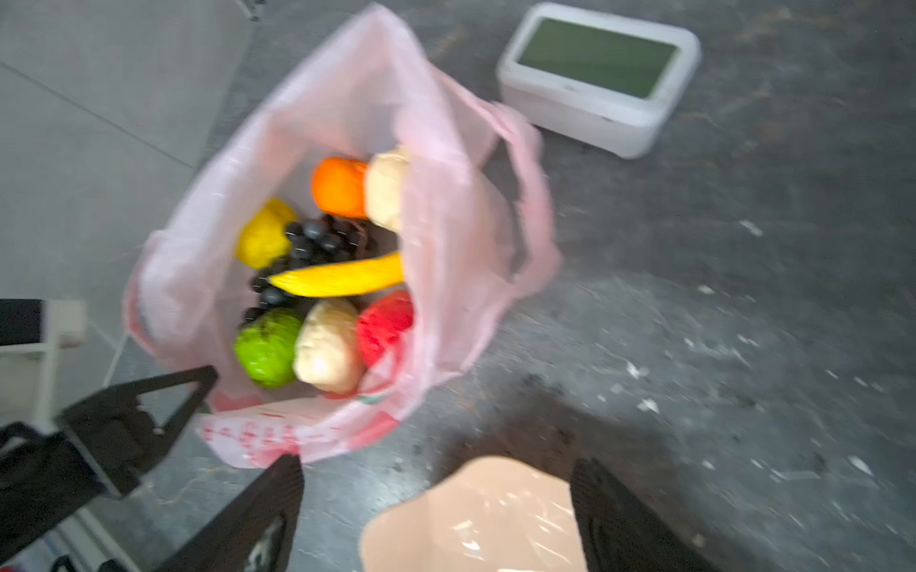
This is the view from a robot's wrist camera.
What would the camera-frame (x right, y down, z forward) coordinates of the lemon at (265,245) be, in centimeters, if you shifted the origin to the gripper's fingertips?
(-16.3, -8.7, 21.3)
